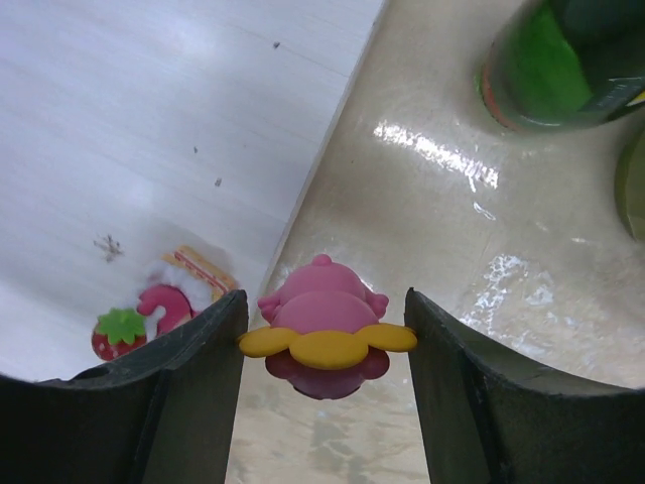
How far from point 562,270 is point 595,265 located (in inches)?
0.78

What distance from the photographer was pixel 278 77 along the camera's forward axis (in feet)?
0.638

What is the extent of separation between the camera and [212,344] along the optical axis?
3.76 inches

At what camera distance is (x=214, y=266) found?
21.9cm

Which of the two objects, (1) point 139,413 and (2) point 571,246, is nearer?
(1) point 139,413

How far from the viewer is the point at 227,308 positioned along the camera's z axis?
118 mm

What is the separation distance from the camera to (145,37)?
0.652 feet

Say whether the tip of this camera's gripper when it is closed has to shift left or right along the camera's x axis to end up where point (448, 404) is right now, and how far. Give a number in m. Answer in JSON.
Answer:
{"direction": "right", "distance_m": 0.028}

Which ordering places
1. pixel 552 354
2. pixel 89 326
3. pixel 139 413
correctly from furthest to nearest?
pixel 552 354, pixel 89 326, pixel 139 413

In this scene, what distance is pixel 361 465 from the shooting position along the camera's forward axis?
309 millimetres

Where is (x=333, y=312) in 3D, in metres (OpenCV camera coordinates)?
(0.001, 0.019, 0.120)

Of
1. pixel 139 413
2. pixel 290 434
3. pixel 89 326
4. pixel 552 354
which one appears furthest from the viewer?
pixel 290 434

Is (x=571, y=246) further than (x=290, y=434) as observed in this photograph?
No

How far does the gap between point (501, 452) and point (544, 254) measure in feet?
0.735

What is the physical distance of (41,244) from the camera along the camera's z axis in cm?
23.3

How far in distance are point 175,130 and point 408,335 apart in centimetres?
16.3

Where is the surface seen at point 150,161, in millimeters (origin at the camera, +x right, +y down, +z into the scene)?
(-97, -47, 213)

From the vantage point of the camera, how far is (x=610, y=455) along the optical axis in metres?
0.043

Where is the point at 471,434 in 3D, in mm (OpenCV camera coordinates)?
(27, 35, 75)

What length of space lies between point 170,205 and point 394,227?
140 millimetres

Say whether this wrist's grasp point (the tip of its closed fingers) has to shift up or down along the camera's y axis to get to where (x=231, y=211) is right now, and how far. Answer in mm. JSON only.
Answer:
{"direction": "up", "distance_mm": 38}

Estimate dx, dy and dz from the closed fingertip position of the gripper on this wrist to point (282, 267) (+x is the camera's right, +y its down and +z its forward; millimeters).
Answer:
(-33, -4, 133)

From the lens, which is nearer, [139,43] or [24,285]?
[139,43]

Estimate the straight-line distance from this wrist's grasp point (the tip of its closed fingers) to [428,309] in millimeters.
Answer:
44

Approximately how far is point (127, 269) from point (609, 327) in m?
0.308

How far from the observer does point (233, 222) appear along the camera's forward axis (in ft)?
0.702

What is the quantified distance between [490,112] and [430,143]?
0.127ft
